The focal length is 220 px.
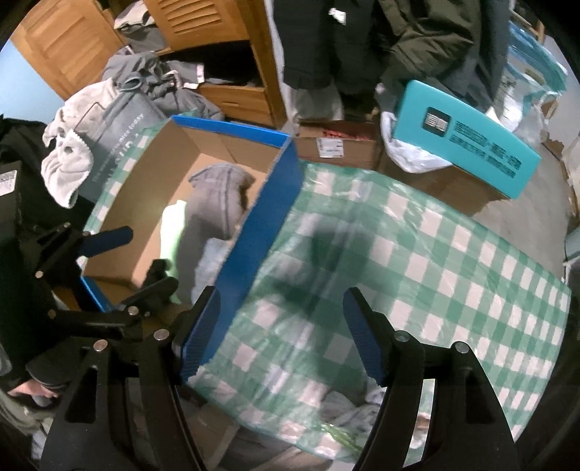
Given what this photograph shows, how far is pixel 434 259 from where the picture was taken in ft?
0.850

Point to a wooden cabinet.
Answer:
[203, 21]

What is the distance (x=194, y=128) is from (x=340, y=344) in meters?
0.370

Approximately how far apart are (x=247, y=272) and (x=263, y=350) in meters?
0.105

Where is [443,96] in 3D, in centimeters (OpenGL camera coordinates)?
(28.6, 24.2, -25.9)

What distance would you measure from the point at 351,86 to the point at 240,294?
0.470 metres

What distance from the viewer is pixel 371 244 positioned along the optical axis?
276 mm

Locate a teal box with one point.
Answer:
(467, 148)

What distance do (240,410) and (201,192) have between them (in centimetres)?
31.0

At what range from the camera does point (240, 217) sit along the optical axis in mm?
304

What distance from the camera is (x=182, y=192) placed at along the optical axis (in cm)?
37.5

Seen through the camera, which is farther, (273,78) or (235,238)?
(273,78)

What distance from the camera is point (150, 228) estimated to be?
0.355 m

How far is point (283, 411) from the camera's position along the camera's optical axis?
0.222m

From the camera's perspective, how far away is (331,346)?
247 mm

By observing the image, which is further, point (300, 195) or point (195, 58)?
point (195, 58)

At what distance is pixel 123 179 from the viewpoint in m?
0.437

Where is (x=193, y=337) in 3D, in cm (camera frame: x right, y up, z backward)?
(-3.4, -4.0, -7.5)

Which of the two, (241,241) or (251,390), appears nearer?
(241,241)
